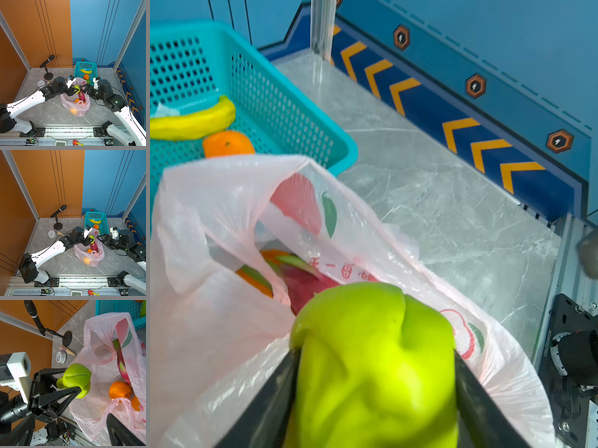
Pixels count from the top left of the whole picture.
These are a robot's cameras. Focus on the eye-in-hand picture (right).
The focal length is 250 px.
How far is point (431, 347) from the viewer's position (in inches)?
2.97

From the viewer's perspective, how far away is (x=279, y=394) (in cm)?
7.1

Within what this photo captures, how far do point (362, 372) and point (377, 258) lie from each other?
5.73 inches

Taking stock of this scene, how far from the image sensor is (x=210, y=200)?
6.55 inches

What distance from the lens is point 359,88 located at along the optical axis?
60.0 cm

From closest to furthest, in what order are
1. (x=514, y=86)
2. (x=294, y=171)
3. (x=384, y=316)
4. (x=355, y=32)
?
(x=384, y=316), (x=294, y=171), (x=514, y=86), (x=355, y=32)

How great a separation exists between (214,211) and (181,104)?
1.264 ft

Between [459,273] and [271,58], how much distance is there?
0.620 m

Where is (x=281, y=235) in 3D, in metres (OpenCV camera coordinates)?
(-0.086, 0.010, 0.234)

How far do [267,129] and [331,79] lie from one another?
9.53 inches

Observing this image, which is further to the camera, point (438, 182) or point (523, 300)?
point (438, 182)

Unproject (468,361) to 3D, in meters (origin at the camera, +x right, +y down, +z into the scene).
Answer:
(0.085, 0.117, 0.231)

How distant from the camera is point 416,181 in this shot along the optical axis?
49.6cm

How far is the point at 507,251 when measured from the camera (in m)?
0.469

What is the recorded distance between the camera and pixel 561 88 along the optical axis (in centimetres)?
45.1

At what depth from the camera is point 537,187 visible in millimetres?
578

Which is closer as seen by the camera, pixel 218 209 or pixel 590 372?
pixel 218 209
